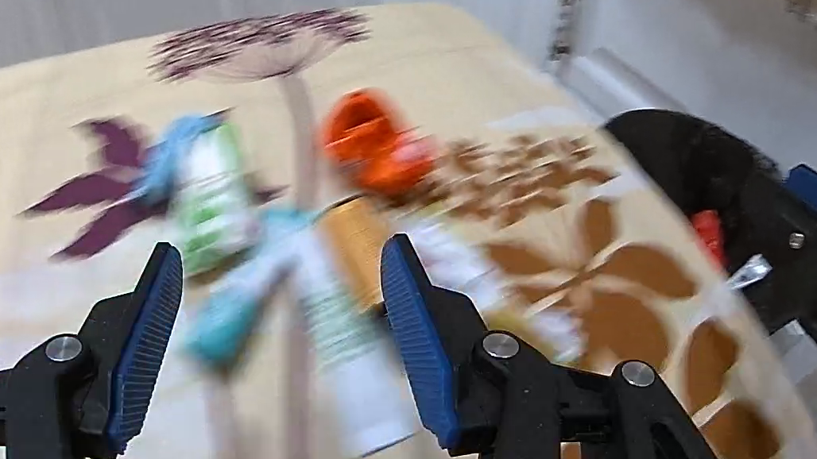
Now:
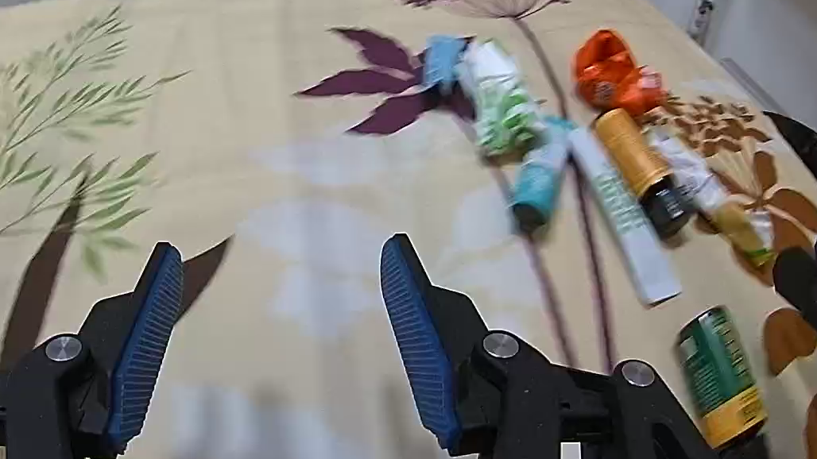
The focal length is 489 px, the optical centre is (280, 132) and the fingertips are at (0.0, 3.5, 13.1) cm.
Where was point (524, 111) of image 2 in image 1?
[216, 227]
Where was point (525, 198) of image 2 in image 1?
[199, 337]
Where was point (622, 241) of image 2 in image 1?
[333, 376]
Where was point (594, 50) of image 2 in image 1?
[340, 120]
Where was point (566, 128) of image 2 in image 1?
[297, 225]
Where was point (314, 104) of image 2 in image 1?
[33, 224]
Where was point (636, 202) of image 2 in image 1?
[365, 322]
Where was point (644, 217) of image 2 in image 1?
[375, 340]
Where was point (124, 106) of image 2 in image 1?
out of view
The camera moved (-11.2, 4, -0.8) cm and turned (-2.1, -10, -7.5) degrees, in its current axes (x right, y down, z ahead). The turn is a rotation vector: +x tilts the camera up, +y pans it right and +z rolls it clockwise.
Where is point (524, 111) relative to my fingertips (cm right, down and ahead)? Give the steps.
Match in image 1: (216, 227)
Lens distortion: too large to triangulate
Depth ≈ 20.9 cm
Right of the camera ≈ 11.5 cm
Down from the camera ≈ -1.0 cm
Offset = (right, down, depth) - fingertips = (11.5, -1.0, 20.9) - (0.0, 3.5, 13.1) = (11.5, -4.5, 7.8) cm
Would closing now pinch that exact spot? no
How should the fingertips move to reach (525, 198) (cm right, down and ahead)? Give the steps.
Match in image 1: (199, 337)
Lens distortion: too large to triangulate
Depth ≈ 18.1 cm
Right of the camera ≈ 10.0 cm
Down from the camera ≈ 2.7 cm
Offset = (right, down, depth) - fingertips = (10.0, 2.7, 18.1) - (0.0, 3.5, 13.1) = (10.0, -0.8, 5.0) cm
Would closing now pinch that exact spot? no
